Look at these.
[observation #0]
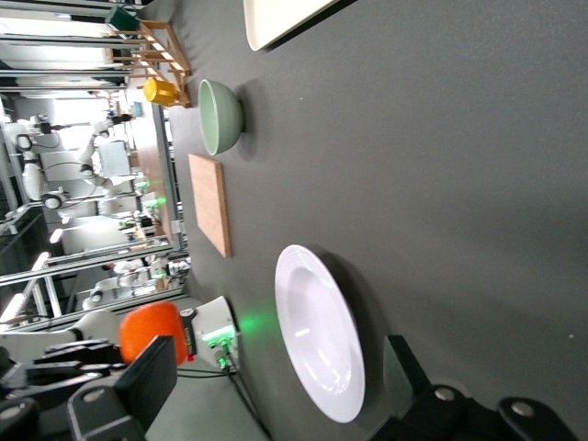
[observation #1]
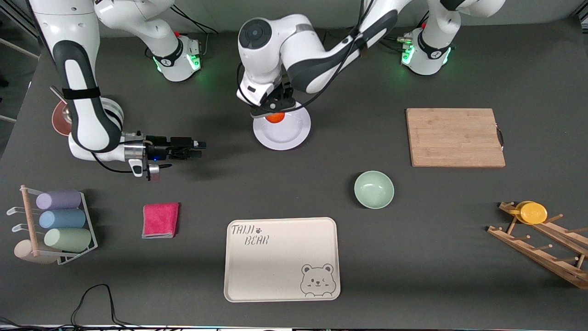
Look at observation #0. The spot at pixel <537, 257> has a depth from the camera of 8.4 in.
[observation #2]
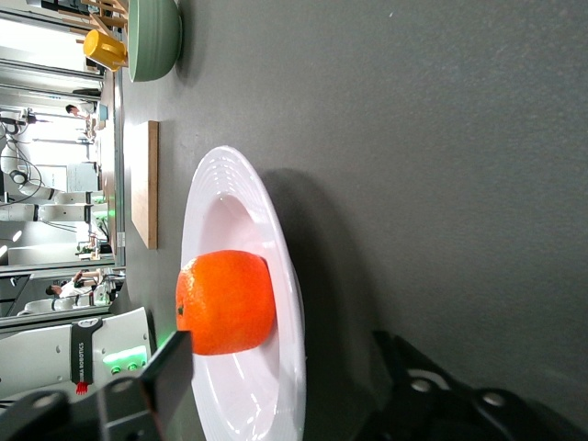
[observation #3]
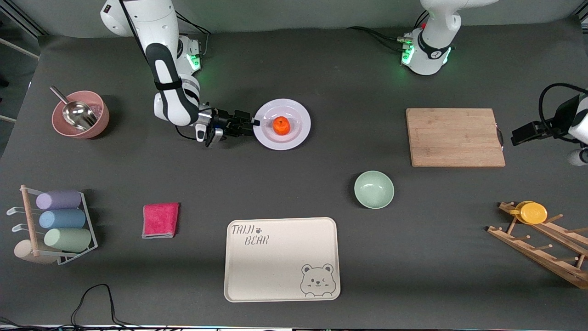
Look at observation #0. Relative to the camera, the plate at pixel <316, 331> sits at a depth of 19.4 in.
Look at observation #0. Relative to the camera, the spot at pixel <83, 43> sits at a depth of 69.8 in.
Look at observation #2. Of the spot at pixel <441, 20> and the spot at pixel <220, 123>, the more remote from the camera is the spot at pixel <220, 123>.
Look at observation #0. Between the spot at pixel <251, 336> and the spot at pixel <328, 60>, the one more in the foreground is the spot at pixel <328, 60>.
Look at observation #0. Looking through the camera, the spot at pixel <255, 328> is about 31.9 in away.
